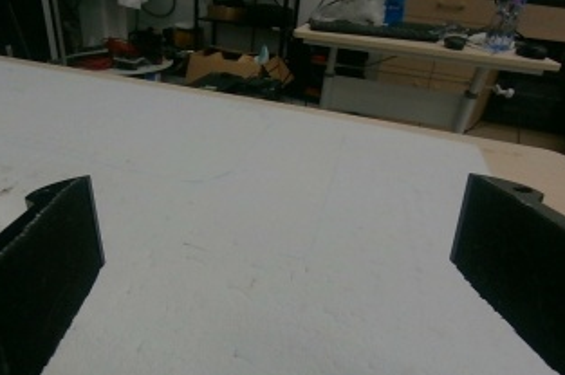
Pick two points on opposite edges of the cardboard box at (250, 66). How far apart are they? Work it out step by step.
Actual size ~ 65.2 cm
Edges: (188, 66), (286, 66)
Apparent size = 286 - 188 = 98 px
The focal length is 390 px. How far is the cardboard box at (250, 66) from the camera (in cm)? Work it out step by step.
Distance = focal length * actual size / apparent size = 390 * 65.2 / 98 = 259.5 cm
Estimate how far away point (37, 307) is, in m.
0.069
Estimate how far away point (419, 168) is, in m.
0.323
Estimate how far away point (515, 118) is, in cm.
211.5
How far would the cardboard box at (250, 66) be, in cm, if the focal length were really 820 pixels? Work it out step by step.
Distance = focal length * actual size / apparent size = 820 * 65.2 / 98 = 545.6 cm
